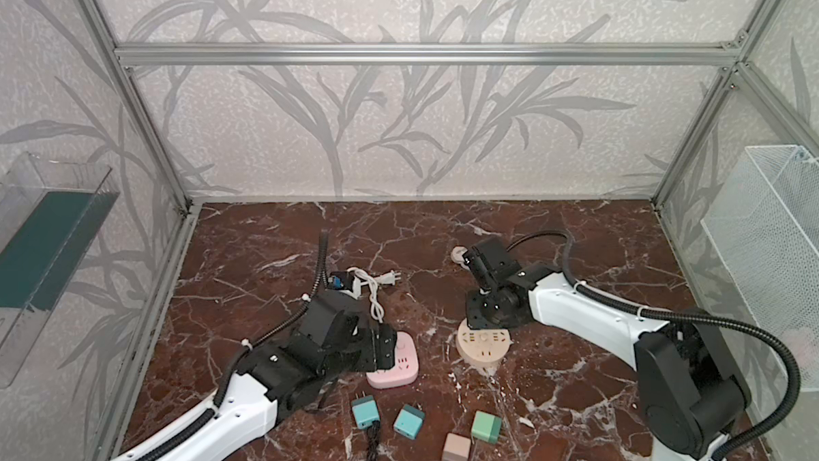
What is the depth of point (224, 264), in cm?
111.9
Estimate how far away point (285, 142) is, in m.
1.156
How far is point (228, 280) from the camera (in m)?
1.092
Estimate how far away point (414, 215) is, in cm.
121.6
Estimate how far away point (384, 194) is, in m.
1.274
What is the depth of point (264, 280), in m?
1.091
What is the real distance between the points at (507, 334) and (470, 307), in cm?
14.9
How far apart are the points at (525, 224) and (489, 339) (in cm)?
35.8
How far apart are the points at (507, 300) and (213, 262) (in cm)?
71.1
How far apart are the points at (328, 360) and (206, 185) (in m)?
0.776
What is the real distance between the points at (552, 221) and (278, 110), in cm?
68.2
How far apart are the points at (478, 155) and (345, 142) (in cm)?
31.5
